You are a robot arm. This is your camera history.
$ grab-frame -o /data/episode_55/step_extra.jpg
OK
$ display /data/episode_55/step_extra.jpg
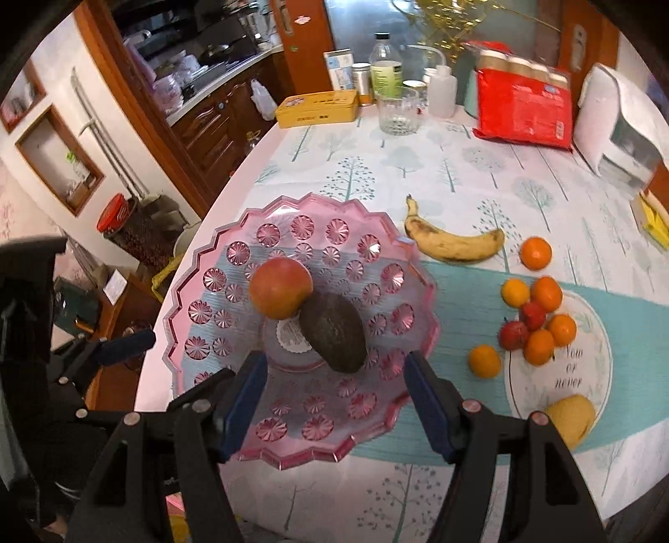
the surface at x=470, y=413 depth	67 mm
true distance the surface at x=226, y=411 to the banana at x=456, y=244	277 mm
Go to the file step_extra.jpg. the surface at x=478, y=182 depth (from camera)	347 mm
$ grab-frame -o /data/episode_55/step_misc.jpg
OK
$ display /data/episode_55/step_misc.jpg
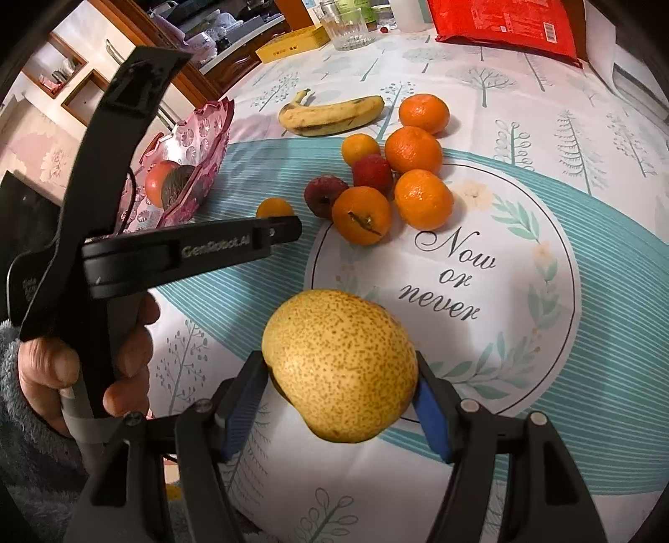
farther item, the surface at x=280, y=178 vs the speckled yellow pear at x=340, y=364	the surface at x=280, y=178
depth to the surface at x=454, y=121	194 mm
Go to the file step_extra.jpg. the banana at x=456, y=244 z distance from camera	268 mm
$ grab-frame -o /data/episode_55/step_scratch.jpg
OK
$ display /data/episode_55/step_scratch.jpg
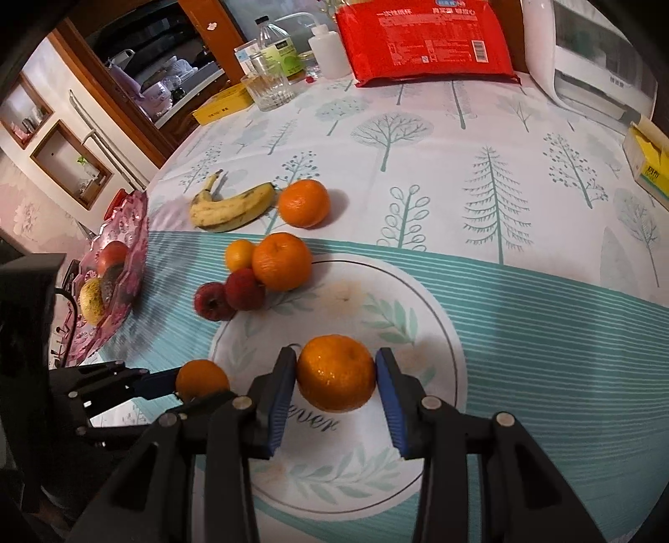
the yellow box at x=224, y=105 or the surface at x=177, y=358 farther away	the yellow box at x=224, y=105
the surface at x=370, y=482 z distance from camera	129 mm
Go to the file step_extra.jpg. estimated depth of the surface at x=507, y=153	376 mm
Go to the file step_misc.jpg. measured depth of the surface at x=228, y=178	280 mm
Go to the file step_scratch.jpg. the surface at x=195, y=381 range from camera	144 mm
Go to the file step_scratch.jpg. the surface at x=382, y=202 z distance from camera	216 mm
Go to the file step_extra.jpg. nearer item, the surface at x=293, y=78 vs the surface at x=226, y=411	the surface at x=226, y=411
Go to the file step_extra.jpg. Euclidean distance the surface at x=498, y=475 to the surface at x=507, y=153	539 mm
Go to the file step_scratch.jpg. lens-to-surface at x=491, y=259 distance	165 mm
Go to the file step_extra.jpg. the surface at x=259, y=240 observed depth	300 mm
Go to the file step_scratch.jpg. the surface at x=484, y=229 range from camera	176 mm
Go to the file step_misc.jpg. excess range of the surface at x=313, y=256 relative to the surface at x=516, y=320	65 mm
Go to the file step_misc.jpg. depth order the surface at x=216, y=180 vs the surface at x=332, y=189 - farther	the surface at x=216, y=180
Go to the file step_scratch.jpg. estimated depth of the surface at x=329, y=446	147 mm
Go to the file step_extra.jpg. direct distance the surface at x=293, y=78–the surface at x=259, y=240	617 mm
